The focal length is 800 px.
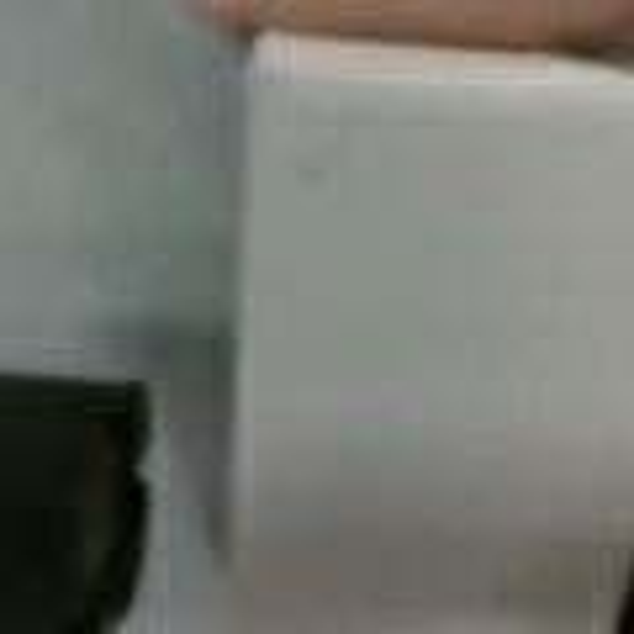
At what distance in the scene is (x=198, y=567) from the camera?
0.287 feet

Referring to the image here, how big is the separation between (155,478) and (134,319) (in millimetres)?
18

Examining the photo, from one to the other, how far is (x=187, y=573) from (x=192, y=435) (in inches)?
0.65

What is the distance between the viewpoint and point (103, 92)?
70 mm

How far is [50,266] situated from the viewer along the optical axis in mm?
75

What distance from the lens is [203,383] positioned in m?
0.08

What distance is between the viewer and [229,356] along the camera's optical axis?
0.08m

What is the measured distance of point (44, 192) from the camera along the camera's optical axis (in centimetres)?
7.2

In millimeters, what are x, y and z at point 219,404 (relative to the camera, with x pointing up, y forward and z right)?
(-6, 81, -13)

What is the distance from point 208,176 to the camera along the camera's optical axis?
7.3 centimetres

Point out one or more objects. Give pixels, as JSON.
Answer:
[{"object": "white handle", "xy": [425, 346]}]

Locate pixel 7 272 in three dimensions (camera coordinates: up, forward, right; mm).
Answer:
(6, 75, -31)

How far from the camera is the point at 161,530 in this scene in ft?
0.28
